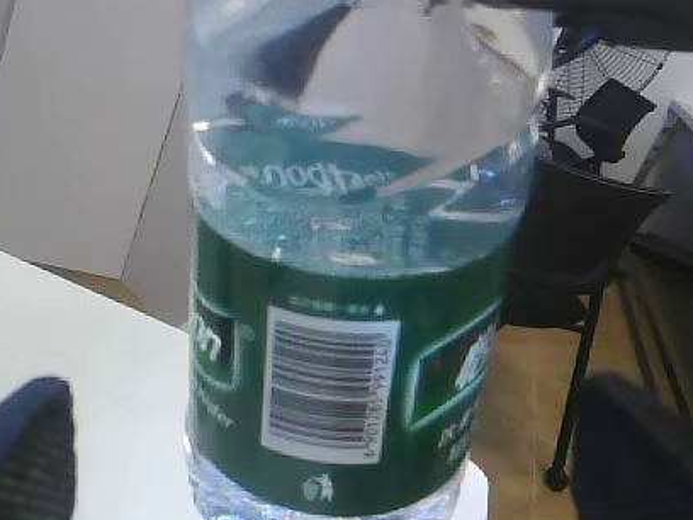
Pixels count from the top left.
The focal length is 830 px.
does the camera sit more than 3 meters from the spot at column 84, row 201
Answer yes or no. no
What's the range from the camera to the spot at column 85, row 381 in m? about 0.71 meters
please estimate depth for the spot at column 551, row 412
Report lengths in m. about 2.36 meters
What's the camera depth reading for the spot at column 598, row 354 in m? about 2.82 meters
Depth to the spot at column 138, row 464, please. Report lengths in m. about 0.64 meters
